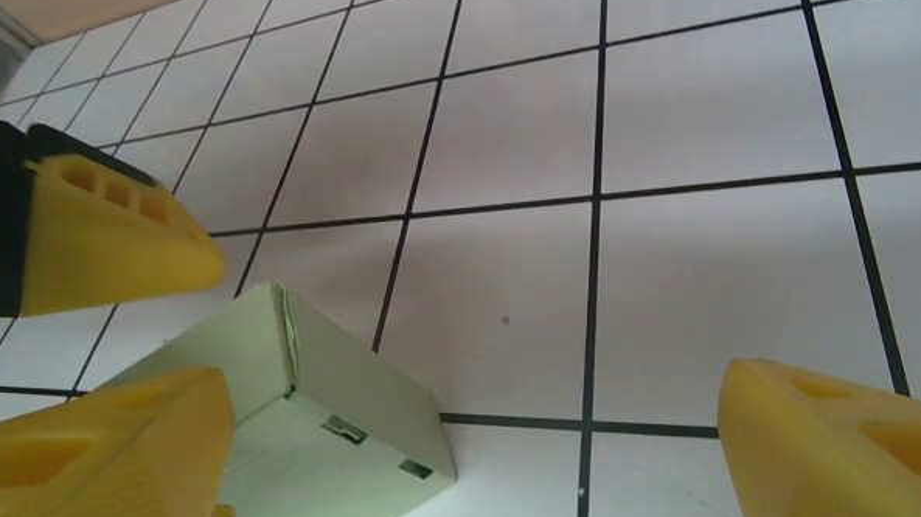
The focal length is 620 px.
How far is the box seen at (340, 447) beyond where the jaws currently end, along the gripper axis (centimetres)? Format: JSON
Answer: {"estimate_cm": 5.7}
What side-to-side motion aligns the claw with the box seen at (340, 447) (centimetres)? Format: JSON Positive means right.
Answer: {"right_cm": -3.7}
